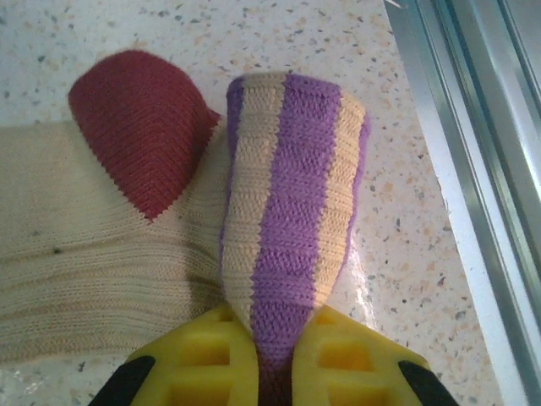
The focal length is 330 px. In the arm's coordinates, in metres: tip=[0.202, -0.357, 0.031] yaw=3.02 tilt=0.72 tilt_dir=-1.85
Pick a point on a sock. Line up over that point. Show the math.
Sock: pixel (297, 130)
Going straight down, the gripper lands at: (267, 316)
Offset right in the image ≈ 0.001 m
Offset up in the image ≈ 0.043 m
Image right, in the arm's axes = (cos(yaw), sin(yaw)) = (cos(3.02), sin(3.02)) = (-0.993, 0.121)
Image up, in the arm's axes = (-sin(yaw), cos(yaw)) = (-0.121, -0.993)
Move = offset right × image right + offset up × image up = 0.001 × (-0.993, 0.121) + 0.043 × (-0.121, -0.993) = (-0.006, -0.043) m
Goal = tip + move = (0.202, -0.357) + (-0.006, -0.043) = (0.196, -0.400) m
Distance to move = √((-0.006)² + (-0.043)²) = 0.043 m
Lined up before the move (within 0.02 m)? 0.043 ≥ 0.02, so no
